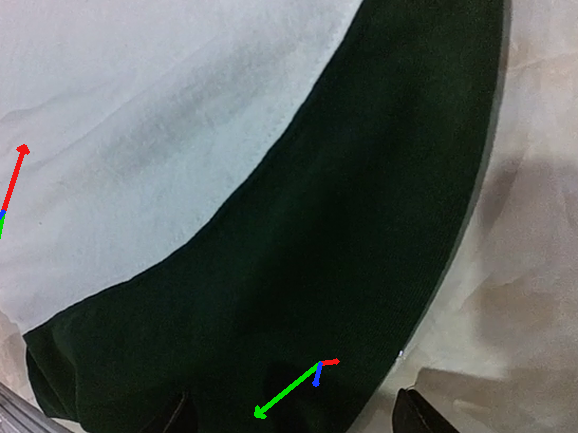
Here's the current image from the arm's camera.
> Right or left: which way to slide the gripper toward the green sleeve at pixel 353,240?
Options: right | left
right
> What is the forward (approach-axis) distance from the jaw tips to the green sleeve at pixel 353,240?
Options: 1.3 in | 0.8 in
1.3 in
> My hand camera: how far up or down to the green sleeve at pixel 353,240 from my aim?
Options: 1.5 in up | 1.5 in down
1.5 in up
